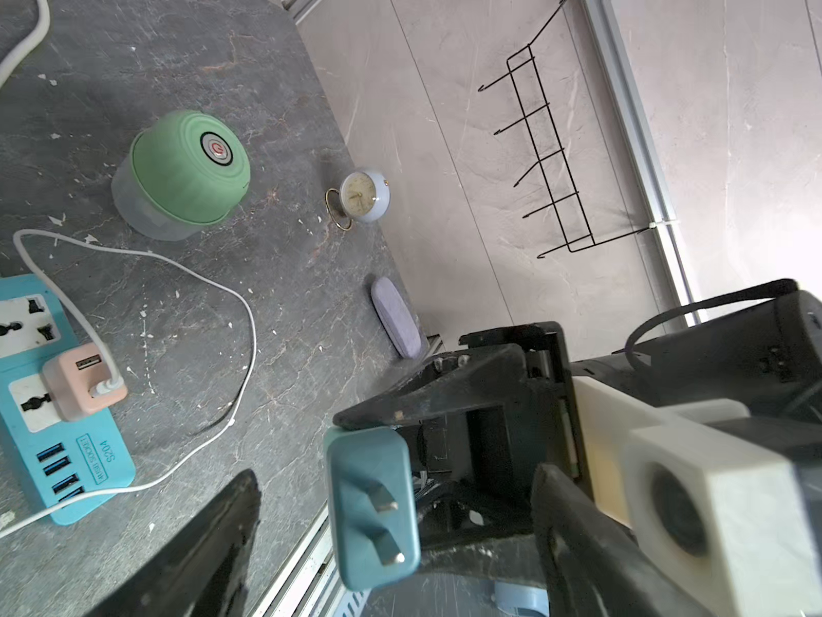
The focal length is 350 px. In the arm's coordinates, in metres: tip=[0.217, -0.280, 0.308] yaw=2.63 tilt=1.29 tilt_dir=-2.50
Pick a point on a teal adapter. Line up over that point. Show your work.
Teal adapter: pixel (371, 508)
Going straight down, the gripper lands at: (68, 524)
Offset right in the image ≈ 0.020 m
Offset up in the image ≈ -0.001 m
Image right, in the arm's axes = (cos(yaw), sin(yaw)) = (cos(2.63), sin(2.63)) = (-0.872, 0.490)
Image up, in the arm's axes = (-sin(yaw), cos(yaw)) = (-0.490, -0.872)
Move = offset right · image right + offset up · image up = 0.020 · (-0.872, 0.490) + (-0.001) · (-0.490, -0.872) = (-0.017, 0.011) m
New position = tip + move = (0.217, -0.280) + (-0.017, 0.011) = (0.200, -0.269) m
Distance to move = √((-0.017)² + 0.011²) = 0.02025 m
Already lined up (within 0.02 m)? 0.02025 ≥ 0.02, so no
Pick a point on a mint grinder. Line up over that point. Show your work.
Mint grinder: pixel (183, 171)
Going straight down, the gripper lands at: (68, 524)
Offset right in the image ≈ -0.046 m, ignoring height (the point only appears right of the landing spot because of the viewpoint)
Offset up in the image ≈ 0.223 m
Image right, in the arm's axes = (cos(yaw), sin(yaw)) = (cos(2.63), sin(2.63)) = (-0.872, 0.490)
Image up, in the arm's axes = (-sin(yaw), cos(yaw)) = (-0.490, -0.872)
Move = offset right · image right + offset up · image up = -0.046 · (-0.872, 0.490) + 0.223 · (-0.490, -0.872) = (-0.069, -0.217) m
New position = tip + move = (0.217, -0.280) + (-0.069, -0.217) = (0.148, -0.497) m
Distance to move = √((-0.069)² + (-0.217)²) = 0.228 m
Already lined up (within 0.02 m)? 0.228 ≥ 0.02, so no
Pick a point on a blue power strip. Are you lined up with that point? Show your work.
Blue power strip: pixel (39, 400)
Going straight down, the gripper lands at: (68, 524)
Offset right in the image ≈ -0.045 m
Offset up in the image ≈ 0.063 m
Image right, in the arm's axes = (cos(yaw), sin(yaw)) = (cos(2.63), sin(2.63)) = (-0.872, 0.490)
Image up, in the arm's axes = (-sin(yaw), cos(yaw)) = (-0.490, -0.872)
Move = offset right · image right + offset up · image up = -0.045 · (-0.872, 0.490) + 0.063 · (-0.490, -0.872) = (0.008, -0.077) m
New position = tip + move = (0.217, -0.280) + (0.008, -0.077) = (0.225, -0.357) m
Distance to move = √(0.008² + (-0.077)²) = 0.077 m
Lined up (within 0.02 m)? 0.077 ≥ 0.02, so no
